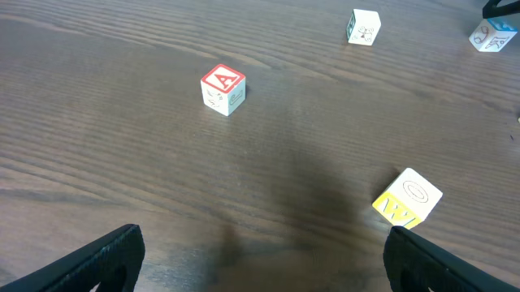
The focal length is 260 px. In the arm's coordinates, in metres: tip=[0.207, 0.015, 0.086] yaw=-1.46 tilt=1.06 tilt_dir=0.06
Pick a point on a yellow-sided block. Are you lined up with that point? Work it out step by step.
Yellow-sided block: at (391, 207)
Spot straight below the gripper: (248, 279)
Offset right in the image ≈ 0.102 m
Offset up in the image ≈ 0.047 m
Image right, in the arm's axes = (cos(yaw), sin(yaw)) = (cos(-1.46), sin(-1.46)) = (0.111, -0.994)
Image up, in the arm's axes = (-sin(yaw), cos(yaw)) = (0.994, 0.111)
Move = offset right × image right + offset up × image up = 0.102 × (0.111, -0.994) + 0.047 × (0.994, 0.111) = (0.058, -0.096) m
Goal = tip + move = (0.207, 0.015) + (0.058, -0.096) = (0.265, -0.081) m
Distance to move = √(0.058² + (-0.096)²) = 0.112 m
Lined up (within 0.02 m)? 0.112 ≥ 0.02, so no
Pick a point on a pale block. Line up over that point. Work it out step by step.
Pale block: at (363, 27)
Spot straight below the gripper: (248, 279)
Offset right in the image ≈ 0.125 m
Offset up in the image ≈ 0.267 m
Image right, in the arm's axes = (cos(yaw), sin(yaw)) = (cos(-1.46), sin(-1.46)) = (0.111, -0.994)
Image up, in the arm's axes = (-sin(yaw), cos(yaw)) = (0.994, 0.111)
Move = offset right × image right + offset up × image up = 0.125 × (0.111, -0.994) + 0.267 × (0.994, 0.111) = (0.279, -0.095) m
Goal = tip + move = (0.207, 0.015) + (0.279, -0.095) = (0.486, -0.080) m
Distance to move = √(0.279² + (-0.095)²) = 0.295 m
Lined up before the move (within 0.02 m)? 0.295 ≥ 0.02, so no
